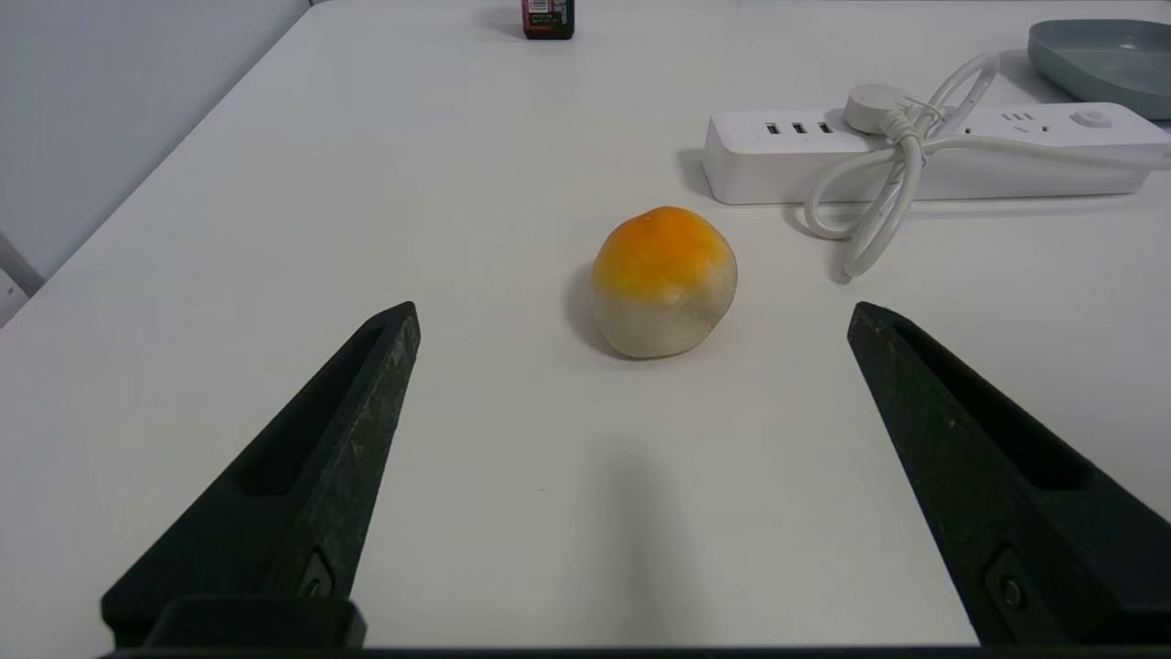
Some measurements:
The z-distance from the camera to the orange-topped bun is 213 millimeters.
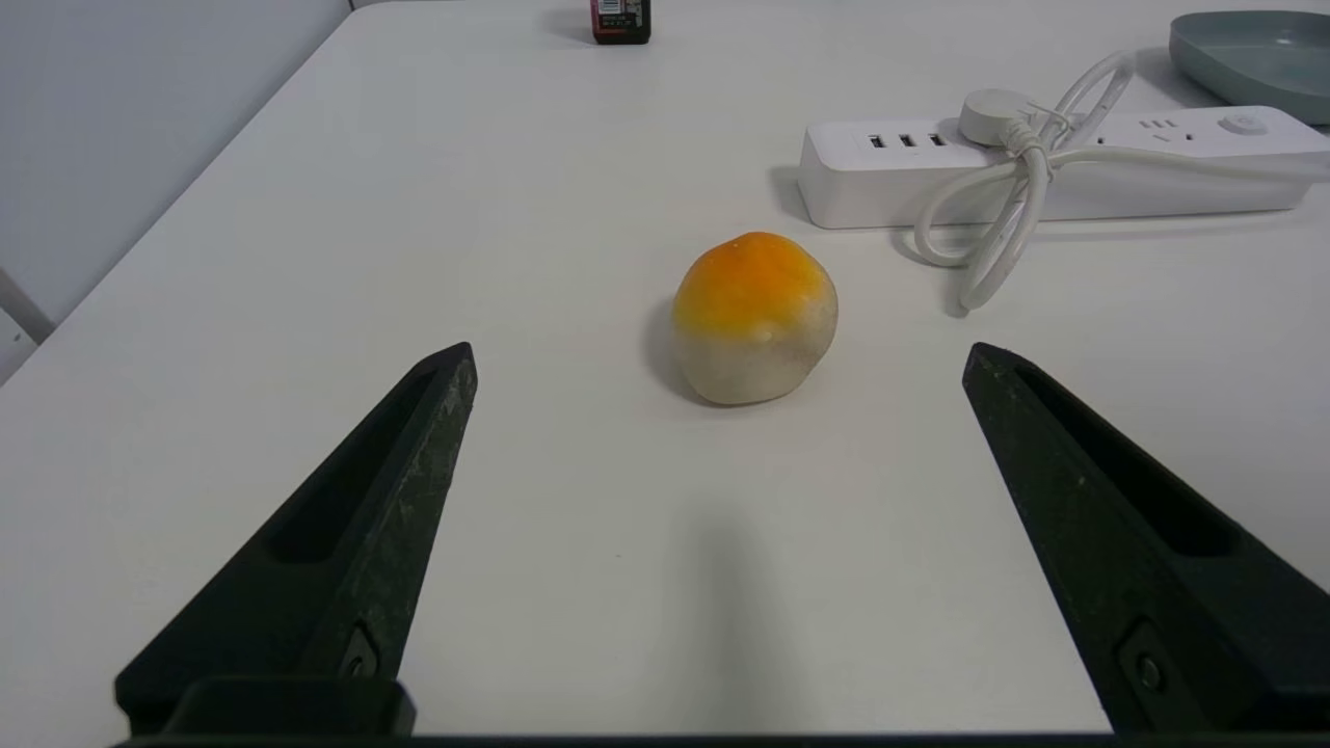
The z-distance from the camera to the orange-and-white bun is 212 millimeters.
